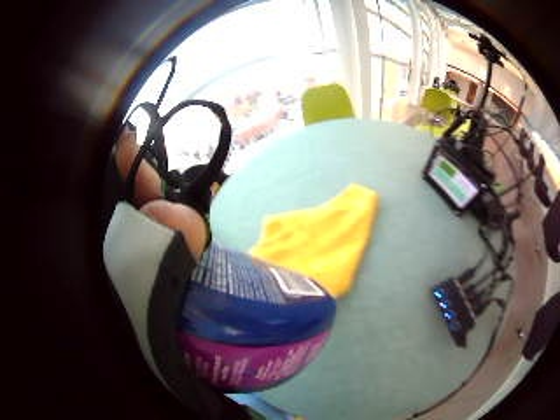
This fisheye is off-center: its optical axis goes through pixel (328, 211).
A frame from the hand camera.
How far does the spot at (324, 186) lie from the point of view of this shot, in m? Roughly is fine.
0.30 m
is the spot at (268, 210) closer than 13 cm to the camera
Nope
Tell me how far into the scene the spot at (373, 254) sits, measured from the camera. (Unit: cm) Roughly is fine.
21 cm
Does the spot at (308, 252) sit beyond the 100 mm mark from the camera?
Yep
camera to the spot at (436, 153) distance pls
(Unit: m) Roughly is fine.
0.21 m
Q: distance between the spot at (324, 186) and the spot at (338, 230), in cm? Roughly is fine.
11 cm
